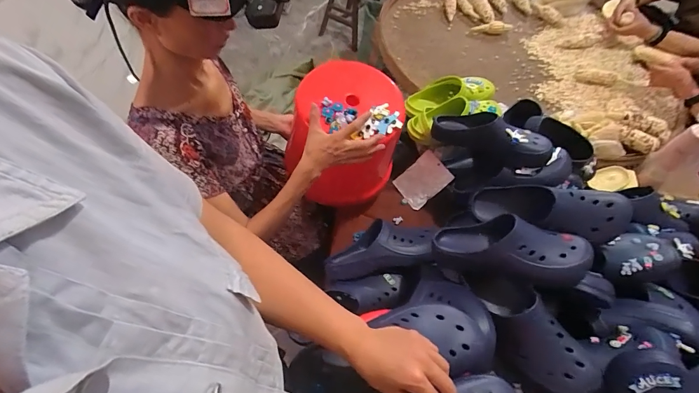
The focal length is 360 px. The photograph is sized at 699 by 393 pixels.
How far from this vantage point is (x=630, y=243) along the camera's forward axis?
760 mm

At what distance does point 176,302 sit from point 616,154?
1.270m

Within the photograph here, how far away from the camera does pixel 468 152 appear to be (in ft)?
3.223

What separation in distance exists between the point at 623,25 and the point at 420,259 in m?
1.304

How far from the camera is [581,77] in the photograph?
1306 millimetres

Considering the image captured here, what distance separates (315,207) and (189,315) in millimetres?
819

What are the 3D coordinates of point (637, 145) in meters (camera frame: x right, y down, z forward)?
(0.864, -0.152, 1.068)

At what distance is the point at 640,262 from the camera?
729mm

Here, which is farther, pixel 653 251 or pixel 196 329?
pixel 653 251

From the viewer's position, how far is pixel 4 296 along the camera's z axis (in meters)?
0.130

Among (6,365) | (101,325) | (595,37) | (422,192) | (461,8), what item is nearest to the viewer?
(6,365)

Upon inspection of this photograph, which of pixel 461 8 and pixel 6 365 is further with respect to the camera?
pixel 461 8

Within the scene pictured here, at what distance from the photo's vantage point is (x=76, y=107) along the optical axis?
8.67 inches

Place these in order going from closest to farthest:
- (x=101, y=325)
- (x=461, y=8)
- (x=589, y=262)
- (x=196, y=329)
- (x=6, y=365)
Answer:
(x=6, y=365)
(x=101, y=325)
(x=196, y=329)
(x=589, y=262)
(x=461, y=8)

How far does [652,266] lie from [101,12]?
3.635 feet

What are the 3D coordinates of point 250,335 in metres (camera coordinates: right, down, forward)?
(-0.085, 0.118, 0.303)

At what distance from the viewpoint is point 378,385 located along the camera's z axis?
443mm

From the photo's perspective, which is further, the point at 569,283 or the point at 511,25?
the point at 511,25

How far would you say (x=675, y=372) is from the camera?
53.6cm

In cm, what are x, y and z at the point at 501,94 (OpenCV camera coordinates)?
(57.2, -38.5, 134.2)

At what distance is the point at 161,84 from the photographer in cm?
64.8

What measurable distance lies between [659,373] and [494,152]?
0.528 m

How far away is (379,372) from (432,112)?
0.774 m
